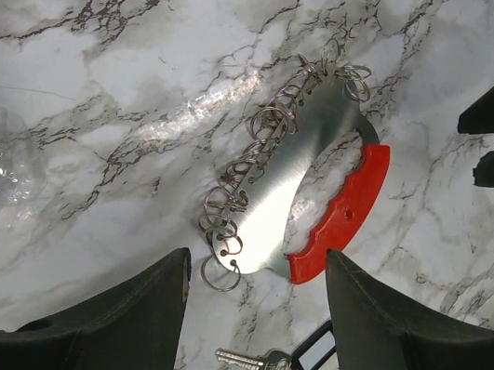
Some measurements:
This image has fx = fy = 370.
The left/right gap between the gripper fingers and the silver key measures 0.6 centimeters to the right.
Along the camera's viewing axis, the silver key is 23.1 centimeters out.
